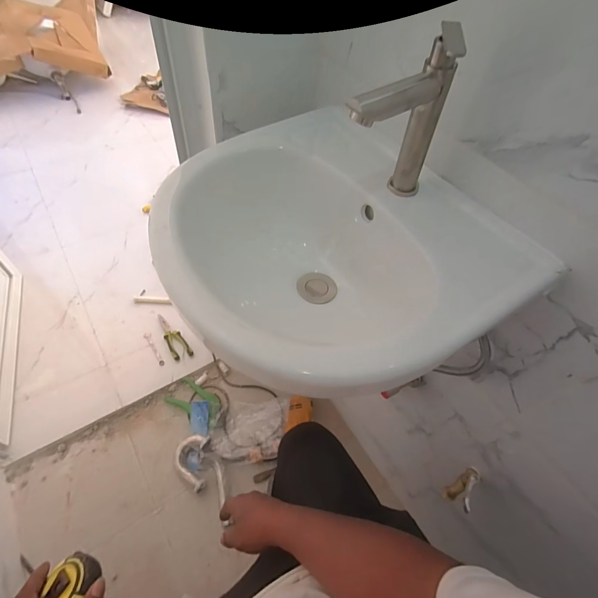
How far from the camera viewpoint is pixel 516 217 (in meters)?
0.394

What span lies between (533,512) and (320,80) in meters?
0.791

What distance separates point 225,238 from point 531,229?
381mm

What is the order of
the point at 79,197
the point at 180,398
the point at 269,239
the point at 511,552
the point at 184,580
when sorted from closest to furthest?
the point at 269,239 → the point at 511,552 → the point at 184,580 → the point at 180,398 → the point at 79,197

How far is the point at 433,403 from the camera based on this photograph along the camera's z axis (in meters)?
0.669

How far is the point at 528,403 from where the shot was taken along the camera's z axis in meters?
0.486

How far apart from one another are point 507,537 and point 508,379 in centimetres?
38.5

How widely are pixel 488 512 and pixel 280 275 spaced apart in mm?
615

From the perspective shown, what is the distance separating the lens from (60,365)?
111.9 cm

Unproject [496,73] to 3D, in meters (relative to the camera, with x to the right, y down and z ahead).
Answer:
(0.214, -0.244, 0.371)

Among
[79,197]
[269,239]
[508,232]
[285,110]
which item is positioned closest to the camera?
[508,232]

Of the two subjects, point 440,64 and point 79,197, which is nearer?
point 440,64

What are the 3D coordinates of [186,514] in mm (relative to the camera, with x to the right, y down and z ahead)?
(-304, 584, 930)

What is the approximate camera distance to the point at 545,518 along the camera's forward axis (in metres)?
0.542

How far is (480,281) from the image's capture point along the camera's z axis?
0.360 meters

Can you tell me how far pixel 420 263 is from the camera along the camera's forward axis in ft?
1.277

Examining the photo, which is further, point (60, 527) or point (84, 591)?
point (60, 527)

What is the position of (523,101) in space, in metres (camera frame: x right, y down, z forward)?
(0.230, -0.203, 0.352)

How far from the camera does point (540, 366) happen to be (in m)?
0.445

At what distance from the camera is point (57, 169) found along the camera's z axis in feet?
5.884

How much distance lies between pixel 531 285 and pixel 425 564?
302mm

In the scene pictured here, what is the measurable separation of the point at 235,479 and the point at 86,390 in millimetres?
546

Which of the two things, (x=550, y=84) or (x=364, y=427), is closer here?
(x=550, y=84)
